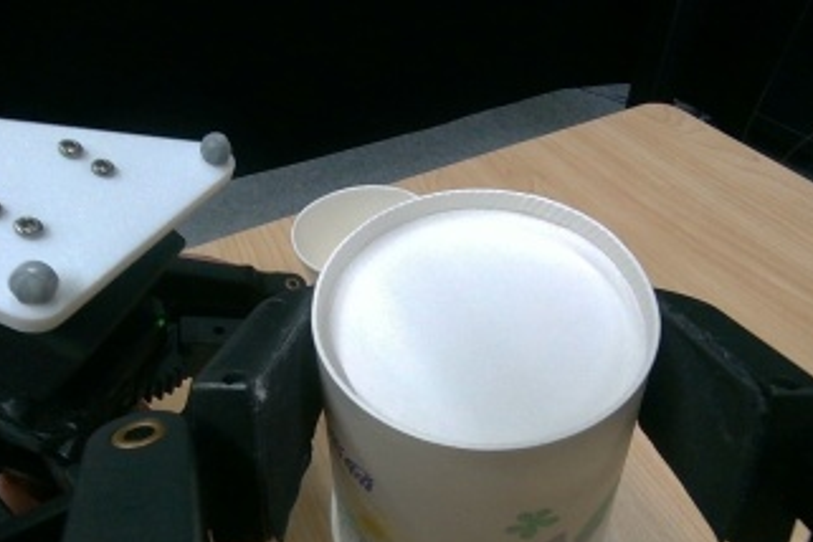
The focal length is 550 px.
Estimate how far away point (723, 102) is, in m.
1.352
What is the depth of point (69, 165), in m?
0.114
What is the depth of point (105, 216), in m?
0.110
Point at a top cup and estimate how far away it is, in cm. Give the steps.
Pixel: (485, 317)
Edge pixels: (325, 398), (642, 398)
Size in pixels = 642 - 325 = 317 px
True size: about 4.6 cm
Depth = focal length * true size / size in pixels = 550 * 4.6 / 317 = 8.0 cm
